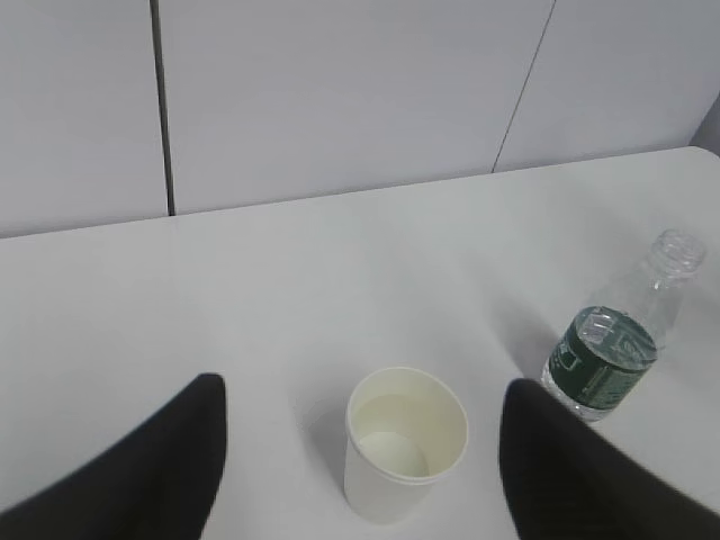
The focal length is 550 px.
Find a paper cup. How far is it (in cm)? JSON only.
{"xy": [406, 421], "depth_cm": 36.9}
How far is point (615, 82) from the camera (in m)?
0.684
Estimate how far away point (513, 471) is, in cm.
10.8
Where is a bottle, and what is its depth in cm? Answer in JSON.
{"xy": [613, 340], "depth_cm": 39.4}
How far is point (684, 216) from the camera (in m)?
0.687
